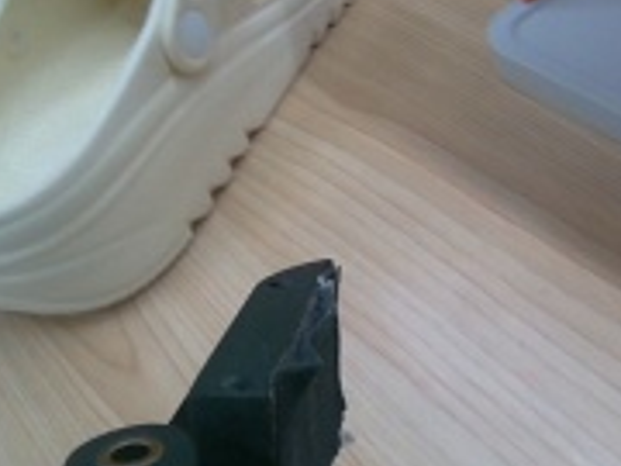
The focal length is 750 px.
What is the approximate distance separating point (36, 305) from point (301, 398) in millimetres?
199

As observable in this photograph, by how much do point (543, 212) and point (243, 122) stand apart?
0.395 feet

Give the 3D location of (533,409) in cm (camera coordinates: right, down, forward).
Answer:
(6.1, 4.8, 19.7)

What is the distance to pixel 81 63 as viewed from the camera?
32.9cm

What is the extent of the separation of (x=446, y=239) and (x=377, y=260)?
0.024m

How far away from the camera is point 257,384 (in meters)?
0.073

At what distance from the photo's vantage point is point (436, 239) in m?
0.246

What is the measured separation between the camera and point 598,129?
0.841 feet

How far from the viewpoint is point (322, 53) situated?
0.332m

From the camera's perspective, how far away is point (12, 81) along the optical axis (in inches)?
11.74

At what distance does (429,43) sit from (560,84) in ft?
0.230

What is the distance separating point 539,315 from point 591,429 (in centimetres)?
3.9

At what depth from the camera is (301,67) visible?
0.329 metres

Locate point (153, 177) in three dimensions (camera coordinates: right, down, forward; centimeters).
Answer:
(-5.0, -1.8, 25.8)

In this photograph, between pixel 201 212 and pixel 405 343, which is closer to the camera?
pixel 405 343

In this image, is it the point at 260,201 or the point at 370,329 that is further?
the point at 260,201

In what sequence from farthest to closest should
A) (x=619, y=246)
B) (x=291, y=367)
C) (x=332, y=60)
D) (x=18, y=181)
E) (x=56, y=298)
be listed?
(x=332, y=60), (x=18, y=181), (x=56, y=298), (x=619, y=246), (x=291, y=367)

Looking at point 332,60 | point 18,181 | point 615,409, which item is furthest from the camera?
point 332,60

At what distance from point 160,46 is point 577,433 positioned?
17.9 cm

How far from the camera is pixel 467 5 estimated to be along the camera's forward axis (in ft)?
1.069

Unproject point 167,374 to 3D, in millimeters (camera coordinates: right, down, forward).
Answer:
(-44, 45, 245)

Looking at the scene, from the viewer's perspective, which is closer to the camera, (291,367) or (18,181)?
(291,367)

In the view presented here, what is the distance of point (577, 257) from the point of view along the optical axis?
0.735ft
